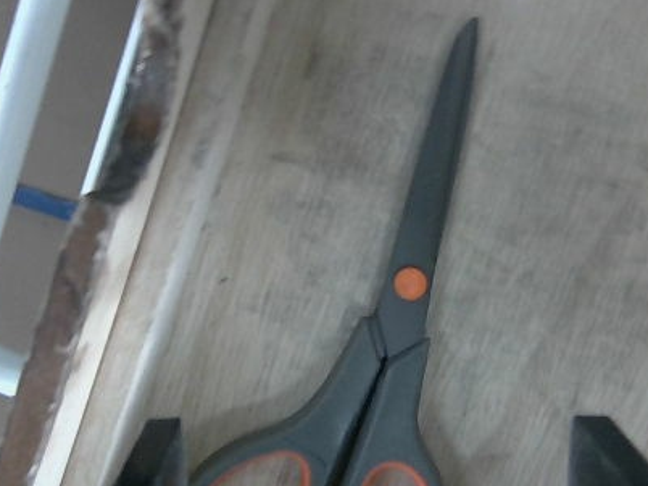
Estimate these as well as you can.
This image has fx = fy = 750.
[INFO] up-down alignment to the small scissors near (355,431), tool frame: down by 3 centimeters
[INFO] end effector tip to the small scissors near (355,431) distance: 7 centimeters
